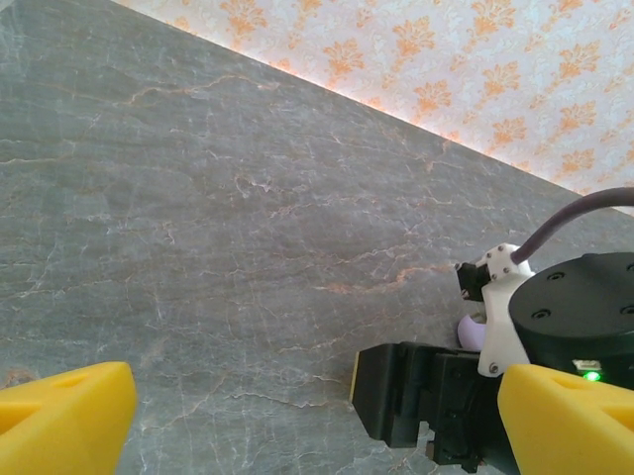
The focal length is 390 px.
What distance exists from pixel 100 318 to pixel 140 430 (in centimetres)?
8.1

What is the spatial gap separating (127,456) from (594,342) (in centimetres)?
24.8

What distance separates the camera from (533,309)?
0.149 m

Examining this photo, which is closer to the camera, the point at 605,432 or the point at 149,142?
the point at 605,432

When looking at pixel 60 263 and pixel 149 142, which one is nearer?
pixel 60 263

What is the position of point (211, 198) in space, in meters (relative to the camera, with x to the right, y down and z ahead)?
(-0.093, -0.037, 0.361)

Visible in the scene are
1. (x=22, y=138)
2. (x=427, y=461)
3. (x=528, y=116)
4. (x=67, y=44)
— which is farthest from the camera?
(x=528, y=116)

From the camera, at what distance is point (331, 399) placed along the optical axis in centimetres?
29.9

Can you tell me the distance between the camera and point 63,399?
0.074 m

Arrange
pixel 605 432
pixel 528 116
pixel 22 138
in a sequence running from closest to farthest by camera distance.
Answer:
pixel 605 432 < pixel 22 138 < pixel 528 116

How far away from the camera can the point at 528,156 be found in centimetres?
64.0

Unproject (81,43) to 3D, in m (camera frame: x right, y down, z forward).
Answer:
(-0.245, -0.208, 0.410)

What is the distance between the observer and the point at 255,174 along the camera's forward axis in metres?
0.398

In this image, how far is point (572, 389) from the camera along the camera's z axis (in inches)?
3.03

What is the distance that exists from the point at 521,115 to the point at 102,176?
1.869 ft

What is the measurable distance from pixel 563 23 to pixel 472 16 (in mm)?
114

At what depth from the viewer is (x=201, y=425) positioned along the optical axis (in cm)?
25.6

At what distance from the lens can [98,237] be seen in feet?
0.982

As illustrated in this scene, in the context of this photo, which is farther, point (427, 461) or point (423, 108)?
point (423, 108)

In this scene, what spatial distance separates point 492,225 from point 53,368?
49.1 centimetres

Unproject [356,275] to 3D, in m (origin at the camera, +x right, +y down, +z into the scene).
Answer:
(0.042, 0.036, 0.375)

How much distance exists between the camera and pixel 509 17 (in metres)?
0.479

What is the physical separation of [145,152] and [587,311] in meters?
0.355
